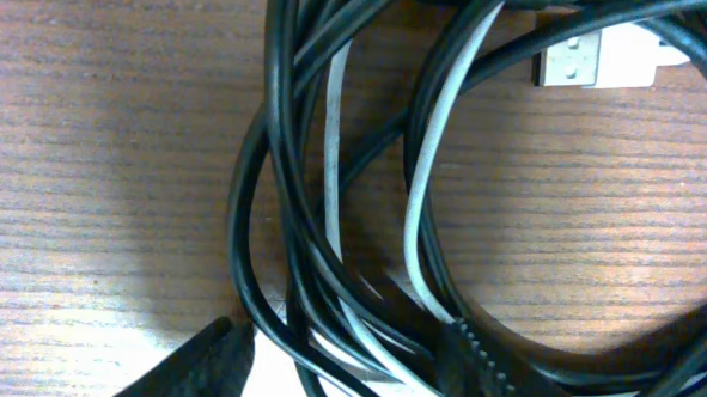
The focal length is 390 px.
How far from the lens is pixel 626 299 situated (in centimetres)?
10.8

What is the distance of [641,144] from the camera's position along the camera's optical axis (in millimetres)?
97

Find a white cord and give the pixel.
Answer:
(420, 203)

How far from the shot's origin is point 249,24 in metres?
0.081

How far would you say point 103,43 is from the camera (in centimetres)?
7.9

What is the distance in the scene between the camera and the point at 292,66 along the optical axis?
0.229 ft

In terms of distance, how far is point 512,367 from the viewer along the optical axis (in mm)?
70

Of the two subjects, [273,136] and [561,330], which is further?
[561,330]

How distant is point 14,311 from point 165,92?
0.065 meters

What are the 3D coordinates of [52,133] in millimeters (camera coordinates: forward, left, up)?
(82, 65, 14)

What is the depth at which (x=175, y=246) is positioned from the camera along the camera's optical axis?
9.1cm

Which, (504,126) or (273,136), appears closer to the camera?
(273,136)

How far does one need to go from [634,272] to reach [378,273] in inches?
2.77

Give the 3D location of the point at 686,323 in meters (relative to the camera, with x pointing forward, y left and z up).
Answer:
(0.112, -0.095, -0.036)

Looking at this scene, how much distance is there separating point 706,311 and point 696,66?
6.9 cm

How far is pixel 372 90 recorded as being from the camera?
0.087 meters

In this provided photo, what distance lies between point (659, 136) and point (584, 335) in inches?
2.21
